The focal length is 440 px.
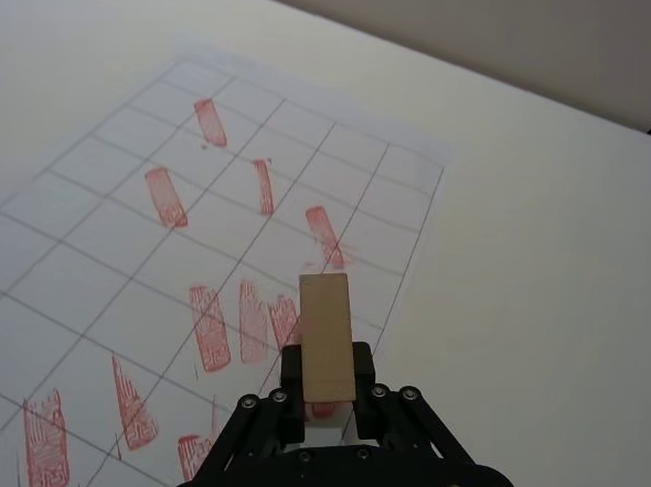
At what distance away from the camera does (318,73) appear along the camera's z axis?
0.941 ft

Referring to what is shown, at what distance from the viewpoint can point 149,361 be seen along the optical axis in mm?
179

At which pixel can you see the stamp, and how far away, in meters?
(326, 317), 0.159 meters

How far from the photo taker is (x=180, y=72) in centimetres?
26.7

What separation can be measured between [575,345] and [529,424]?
5.1 centimetres

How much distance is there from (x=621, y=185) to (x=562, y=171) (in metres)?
0.038

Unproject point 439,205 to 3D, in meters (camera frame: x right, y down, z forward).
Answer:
(0.063, -0.021, 0.244)

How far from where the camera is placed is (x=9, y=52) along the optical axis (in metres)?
0.252

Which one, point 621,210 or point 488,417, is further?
point 621,210

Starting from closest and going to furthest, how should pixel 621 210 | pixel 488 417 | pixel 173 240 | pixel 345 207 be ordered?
1. pixel 488 417
2. pixel 173 240
3. pixel 345 207
4. pixel 621 210

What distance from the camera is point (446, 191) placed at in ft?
0.823

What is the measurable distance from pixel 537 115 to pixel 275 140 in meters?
0.185

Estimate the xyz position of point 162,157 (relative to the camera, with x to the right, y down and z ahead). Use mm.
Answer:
(-88, -47, 232)

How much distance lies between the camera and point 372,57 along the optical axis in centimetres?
30.7

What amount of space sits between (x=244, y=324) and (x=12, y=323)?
0.098m

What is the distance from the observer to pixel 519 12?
30.5cm

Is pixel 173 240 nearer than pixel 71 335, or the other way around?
pixel 71 335

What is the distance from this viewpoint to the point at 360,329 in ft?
0.653
